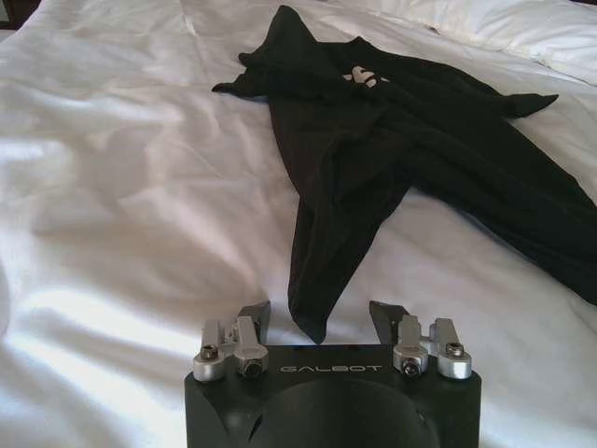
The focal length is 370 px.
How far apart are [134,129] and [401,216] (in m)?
0.248

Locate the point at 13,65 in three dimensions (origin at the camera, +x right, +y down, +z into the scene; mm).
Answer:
(-350, -201, 445)

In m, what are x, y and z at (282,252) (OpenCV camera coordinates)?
(-0.012, 0.015, 0.245)

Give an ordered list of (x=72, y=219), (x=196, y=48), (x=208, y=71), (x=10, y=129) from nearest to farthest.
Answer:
(x=72, y=219) < (x=10, y=129) < (x=208, y=71) < (x=196, y=48)

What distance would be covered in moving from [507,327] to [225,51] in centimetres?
54.5

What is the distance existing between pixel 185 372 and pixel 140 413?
2.5 cm

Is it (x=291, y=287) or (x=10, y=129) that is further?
(x=10, y=129)

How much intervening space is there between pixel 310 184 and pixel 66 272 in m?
0.159

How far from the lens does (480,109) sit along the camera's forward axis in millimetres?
481

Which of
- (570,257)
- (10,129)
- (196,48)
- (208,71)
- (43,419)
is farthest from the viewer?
(196,48)

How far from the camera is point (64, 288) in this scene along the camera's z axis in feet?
0.648

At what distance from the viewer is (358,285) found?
231mm

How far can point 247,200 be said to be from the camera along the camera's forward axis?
0.277 meters

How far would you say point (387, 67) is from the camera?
0.619 metres

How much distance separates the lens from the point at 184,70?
19.20 inches

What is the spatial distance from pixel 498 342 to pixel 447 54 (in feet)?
2.560

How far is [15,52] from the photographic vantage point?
0.482 metres

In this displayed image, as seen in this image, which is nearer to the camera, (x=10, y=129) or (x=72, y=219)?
(x=72, y=219)

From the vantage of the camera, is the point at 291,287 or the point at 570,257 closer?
the point at 291,287

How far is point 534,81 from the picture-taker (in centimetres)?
71.7

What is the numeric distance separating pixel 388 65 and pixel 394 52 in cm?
16.5

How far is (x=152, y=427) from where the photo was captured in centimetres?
16.1

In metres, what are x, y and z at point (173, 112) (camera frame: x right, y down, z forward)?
(-0.125, -0.115, 0.359)
